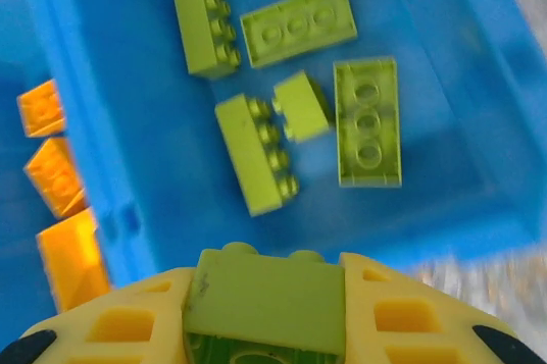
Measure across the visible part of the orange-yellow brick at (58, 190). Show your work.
Physical span: about 5.5 cm
Opposite edges: (42, 145), (68, 218)
Apparent span = sqrt((68 - 42)^2 + (218 - 145)^2) = 77 px
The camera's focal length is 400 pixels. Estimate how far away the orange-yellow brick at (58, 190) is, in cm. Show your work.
Distance = focal length * physical span / apparent span = 400 * 5.5 / 77 = 28.6 cm
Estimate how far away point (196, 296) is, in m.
0.075
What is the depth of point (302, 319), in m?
0.071
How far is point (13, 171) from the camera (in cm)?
28.2
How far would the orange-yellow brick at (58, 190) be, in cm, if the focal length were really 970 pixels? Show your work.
Distance = focal length * physical span / apparent span = 970 * 5.5 / 77 = 69.3 cm
